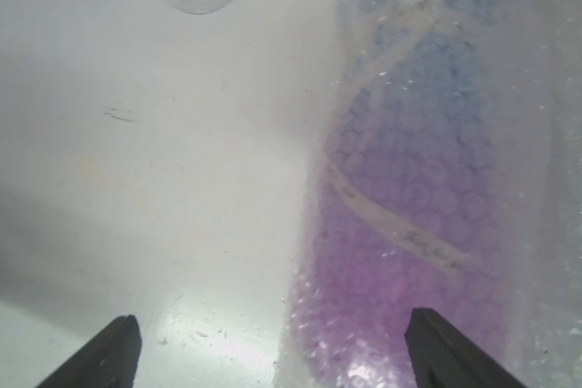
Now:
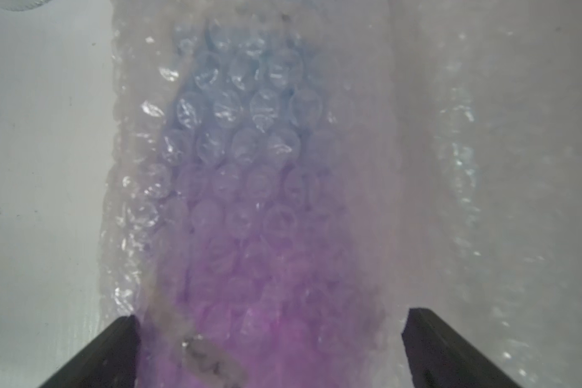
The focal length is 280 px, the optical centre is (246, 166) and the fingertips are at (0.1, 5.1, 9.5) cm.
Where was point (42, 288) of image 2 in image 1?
[176, 230]
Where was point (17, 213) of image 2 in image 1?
[165, 167]
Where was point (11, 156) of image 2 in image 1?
[166, 122]
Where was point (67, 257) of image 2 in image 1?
[200, 207]
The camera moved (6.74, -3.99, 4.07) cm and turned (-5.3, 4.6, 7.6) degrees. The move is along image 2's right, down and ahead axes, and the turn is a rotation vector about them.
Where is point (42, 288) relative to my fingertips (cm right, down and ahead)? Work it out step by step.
Match in image 1: (176, 230)
Lens distortion: small
Without the rotation = (176, 230) rotated by (5.3, -4.6, -7.6) degrees = (161, 215)
Disparity in x = 161 - 42 = 119 px
Pixels from centre = 161 - 246 = -85 px
Depth = (focal length × move right - pixels from centre × move ahead) / disparity = (280 × 6.74 - (-85) × 4.07) / 119 = (1887.2 - (-345.95)) / 119 = 2233.15 / 119 = 18.8 cm
Right of the camera ≈ -13.8 cm
Down from the camera ≈ 7.6 cm
From the fingertips = (right, down, depth) - fingertips = (-13.8, 7.6, 18.8) - (0.1, 5.1, 9.5) = (-13.9, 2.5, 9.3) cm
Between the fingers? no
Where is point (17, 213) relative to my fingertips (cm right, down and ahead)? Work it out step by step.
Match in image 1: (165, 167)
Lens distortion: small
Without the rotation = (165, 167) rotated by (5.3, -4.6, -7.6) degrees = (139, 153)
Disparity in x = 139 - 17 = 122 px
Pixels from centre = 139 - 246 = -107 px
Depth = (focal length × move right - pixels from centre × move ahead) / disparity = (280 × 6.74 - (-107) × 4.07) / 122 = (1887.2 - (-435.49)) / 122 = 2322.69 / 122 = 19.0 cm
Right of the camera ≈ -15.6 cm
Down from the camera ≈ 2.9 cm
From the fingertips = (right, down, depth) - fingertips = (-15.6, 2.9, 19.0) - (0.1, 5.1, 9.5) = (-15.7, -2.2, 9.5) cm
Between the fingers? no
